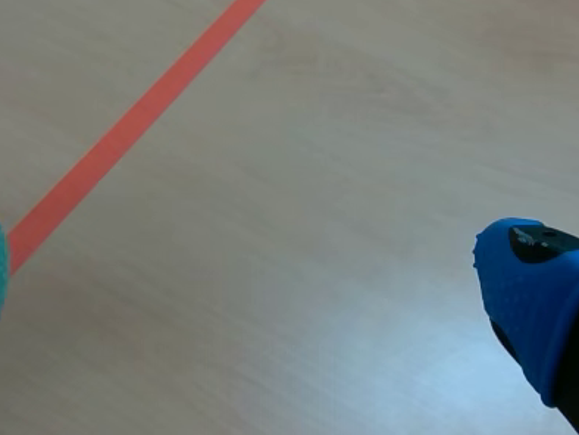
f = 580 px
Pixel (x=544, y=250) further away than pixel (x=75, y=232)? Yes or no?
no
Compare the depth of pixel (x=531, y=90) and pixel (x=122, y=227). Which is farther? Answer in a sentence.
From the camera's viewpoint, the farther of pixel (x=531, y=90) and pixel (x=122, y=227) is pixel (x=531, y=90).
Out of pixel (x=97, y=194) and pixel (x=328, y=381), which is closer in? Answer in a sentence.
Checking pixel (x=97, y=194) against pixel (x=328, y=381), the one with less depth is pixel (x=328, y=381).
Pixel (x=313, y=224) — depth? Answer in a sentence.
The camera's distance to pixel (x=313, y=224) comes out to 34.8 cm.
